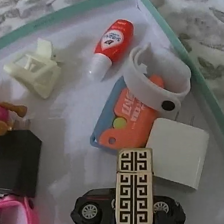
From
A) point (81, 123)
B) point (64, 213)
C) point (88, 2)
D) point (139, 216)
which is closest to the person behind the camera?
point (139, 216)

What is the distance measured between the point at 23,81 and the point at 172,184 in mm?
158

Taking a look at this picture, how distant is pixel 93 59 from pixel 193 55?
9.8 centimetres

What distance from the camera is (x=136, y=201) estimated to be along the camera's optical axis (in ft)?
0.35

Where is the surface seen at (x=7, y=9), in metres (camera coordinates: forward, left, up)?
(0.331, 0.181, 0.186)

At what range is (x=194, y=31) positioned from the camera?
230mm

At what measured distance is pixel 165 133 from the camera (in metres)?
0.15

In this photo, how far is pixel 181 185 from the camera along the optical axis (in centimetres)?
14.5

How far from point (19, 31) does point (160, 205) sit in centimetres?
23.9

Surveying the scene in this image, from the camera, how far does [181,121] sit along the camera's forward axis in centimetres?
17.2

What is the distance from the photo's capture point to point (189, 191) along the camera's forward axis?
0.15 metres

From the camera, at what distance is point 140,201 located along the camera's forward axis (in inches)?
4.19

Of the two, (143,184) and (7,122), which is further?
(7,122)

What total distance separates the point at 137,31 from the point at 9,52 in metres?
0.16

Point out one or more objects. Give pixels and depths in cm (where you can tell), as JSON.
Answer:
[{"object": "black box", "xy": [13, 163], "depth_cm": 15.8}, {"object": "black toy car", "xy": [91, 211], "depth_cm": 12.9}, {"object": "white band", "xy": [157, 85]}, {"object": "cream clip", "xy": [35, 72], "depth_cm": 19.8}, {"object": "white cube", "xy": [179, 152], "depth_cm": 14.1}]

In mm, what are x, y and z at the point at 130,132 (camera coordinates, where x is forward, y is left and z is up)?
(158, -13, -15)

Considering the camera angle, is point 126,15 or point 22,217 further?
point 126,15

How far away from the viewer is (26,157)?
16.3 centimetres
